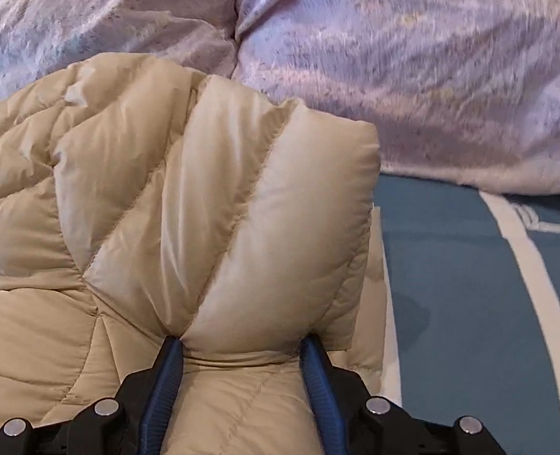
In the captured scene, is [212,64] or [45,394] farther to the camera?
[212,64]

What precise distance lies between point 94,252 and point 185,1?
0.875ft

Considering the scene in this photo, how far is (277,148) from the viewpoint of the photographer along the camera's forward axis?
0.341 ft

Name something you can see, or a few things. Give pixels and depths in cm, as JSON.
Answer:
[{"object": "duvet", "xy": [427, 55], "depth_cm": 20.5}]

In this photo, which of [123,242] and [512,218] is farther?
[512,218]

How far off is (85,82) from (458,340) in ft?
0.752

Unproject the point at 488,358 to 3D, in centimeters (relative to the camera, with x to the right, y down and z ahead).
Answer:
(11.6, 6.6, 13.7)

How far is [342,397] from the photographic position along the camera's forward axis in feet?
0.255

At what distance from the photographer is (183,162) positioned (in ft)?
0.356

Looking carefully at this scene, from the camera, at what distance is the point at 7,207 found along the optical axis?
0.320ft

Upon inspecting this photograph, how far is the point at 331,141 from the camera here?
0.321ft

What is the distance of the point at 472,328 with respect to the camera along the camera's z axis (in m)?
0.152

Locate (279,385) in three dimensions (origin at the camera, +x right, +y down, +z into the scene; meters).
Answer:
(0.001, 0.052, 0.098)

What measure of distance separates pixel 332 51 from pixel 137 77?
0.166 m

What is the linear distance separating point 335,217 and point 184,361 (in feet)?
0.238

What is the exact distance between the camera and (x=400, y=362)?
143 mm

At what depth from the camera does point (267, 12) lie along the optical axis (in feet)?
0.818

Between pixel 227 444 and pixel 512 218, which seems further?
pixel 512 218
